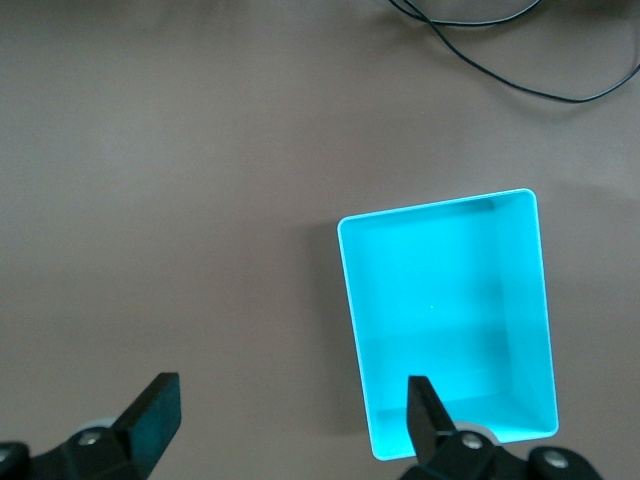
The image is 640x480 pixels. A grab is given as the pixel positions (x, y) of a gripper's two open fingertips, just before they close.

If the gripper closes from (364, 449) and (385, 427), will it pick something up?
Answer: Yes

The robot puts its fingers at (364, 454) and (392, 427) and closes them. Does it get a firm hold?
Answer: Yes

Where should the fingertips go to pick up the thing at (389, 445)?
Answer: [[358, 425], [412, 440]]

